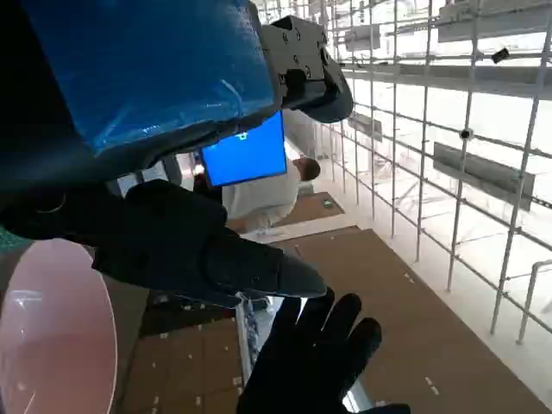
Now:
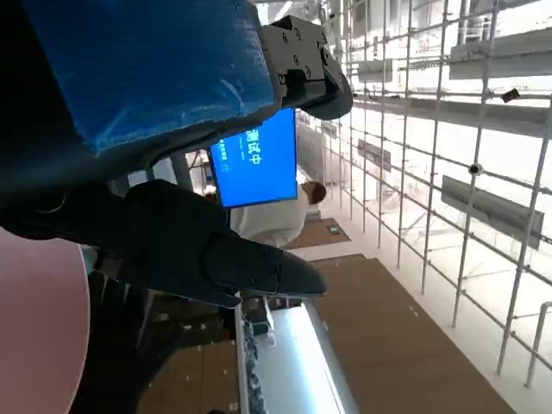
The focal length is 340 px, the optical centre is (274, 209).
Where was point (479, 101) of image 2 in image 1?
[468, 63]
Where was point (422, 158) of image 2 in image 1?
[413, 126]
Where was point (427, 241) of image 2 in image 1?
[420, 209]
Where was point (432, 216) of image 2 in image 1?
[425, 184]
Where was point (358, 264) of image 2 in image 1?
[353, 236]
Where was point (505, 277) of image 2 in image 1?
[498, 240]
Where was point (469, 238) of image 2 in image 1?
[462, 204]
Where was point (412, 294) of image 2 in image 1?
[407, 262]
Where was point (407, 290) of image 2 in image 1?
[402, 258]
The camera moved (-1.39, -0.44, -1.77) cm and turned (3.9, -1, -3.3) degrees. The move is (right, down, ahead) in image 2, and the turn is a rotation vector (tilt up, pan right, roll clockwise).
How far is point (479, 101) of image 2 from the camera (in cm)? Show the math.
In image 1: (468, 63)
Lens distortion: small
Corrected for the turn = (468, 63) rotated by (-3.9, 1, 3.3) degrees = (478, 100)
Disparity in x = 478 - 479 = -1 px, too small to triangulate
Depth ≈ 261.1 cm
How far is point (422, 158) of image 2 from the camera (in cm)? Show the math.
In image 1: (413, 126)
Lens distortion: small
Corrected for the turn = (413, 126) rotated by (-3.9, 1, 3.3) degrees = (422, 158)
Disparity in x = 422 - 422 = 0 px, too small to triangulate
Depth ≈ 349.1 cm
